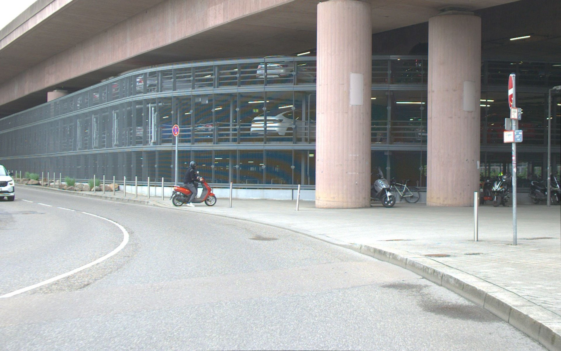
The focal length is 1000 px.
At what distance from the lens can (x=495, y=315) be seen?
1038cm

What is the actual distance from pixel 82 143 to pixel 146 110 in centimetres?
1606

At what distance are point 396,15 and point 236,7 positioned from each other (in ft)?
25.4

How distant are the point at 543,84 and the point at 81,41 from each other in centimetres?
3603

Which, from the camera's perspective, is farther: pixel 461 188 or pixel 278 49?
pixel 278 49

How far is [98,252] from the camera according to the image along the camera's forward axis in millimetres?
18031

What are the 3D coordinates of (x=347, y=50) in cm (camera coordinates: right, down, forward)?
(245, -429, 3549)

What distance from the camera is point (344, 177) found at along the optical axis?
35.5 m

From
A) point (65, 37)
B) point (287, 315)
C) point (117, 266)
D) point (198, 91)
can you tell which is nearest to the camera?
point (287, 315)

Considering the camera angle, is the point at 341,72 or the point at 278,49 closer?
the point at 341,72

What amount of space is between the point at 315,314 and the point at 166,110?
1586 inches

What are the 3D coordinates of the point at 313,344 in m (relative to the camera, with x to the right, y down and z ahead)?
(0.30, 1.45, 8.51)

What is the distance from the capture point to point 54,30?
65605mm

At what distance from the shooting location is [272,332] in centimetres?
913

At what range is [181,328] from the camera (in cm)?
916

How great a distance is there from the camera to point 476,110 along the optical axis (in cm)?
3745

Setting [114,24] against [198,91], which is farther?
[114,24]

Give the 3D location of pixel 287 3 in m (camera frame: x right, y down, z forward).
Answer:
(0.36, -6.57, 39.26)

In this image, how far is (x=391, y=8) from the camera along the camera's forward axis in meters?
38.7

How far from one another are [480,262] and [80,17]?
48.8 metres

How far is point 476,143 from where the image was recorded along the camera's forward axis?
37474 millimetres

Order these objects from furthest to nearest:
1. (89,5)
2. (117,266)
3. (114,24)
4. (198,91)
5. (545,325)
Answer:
(114,24)
(89,5)
(198,91)
(117,266)
(545,325)

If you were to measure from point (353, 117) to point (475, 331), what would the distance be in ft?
86.6
